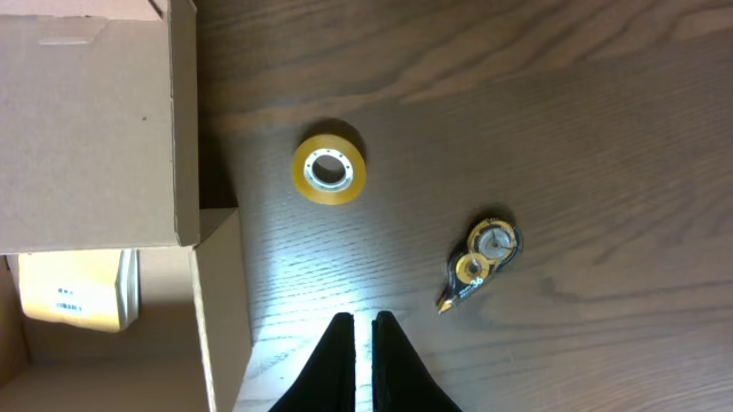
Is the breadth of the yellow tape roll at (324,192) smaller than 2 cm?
No

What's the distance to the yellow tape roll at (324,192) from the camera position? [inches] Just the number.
11.3

